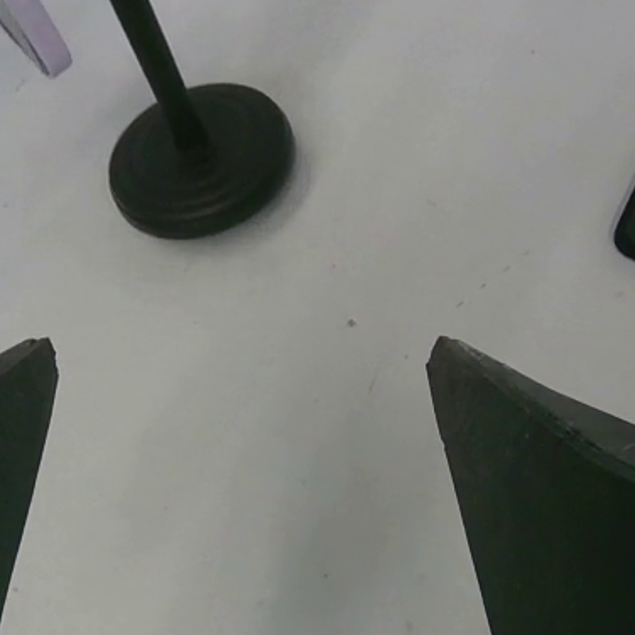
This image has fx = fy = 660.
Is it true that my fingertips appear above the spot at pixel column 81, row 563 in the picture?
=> Yes.
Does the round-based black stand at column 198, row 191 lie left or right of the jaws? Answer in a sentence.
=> To line up with the round-based black stand at column 198, row 191, the gripper must shift left.
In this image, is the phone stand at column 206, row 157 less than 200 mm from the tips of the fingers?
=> No
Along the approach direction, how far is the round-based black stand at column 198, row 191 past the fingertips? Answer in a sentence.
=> In the pointing direction, the distance still to close between the jaws and the round-based black stand at column 198, row 191 is 20.1 cm.
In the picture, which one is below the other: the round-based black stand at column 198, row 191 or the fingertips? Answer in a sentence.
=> In the picture, the fingertips are below the round-based black stand at column 198, row 191.
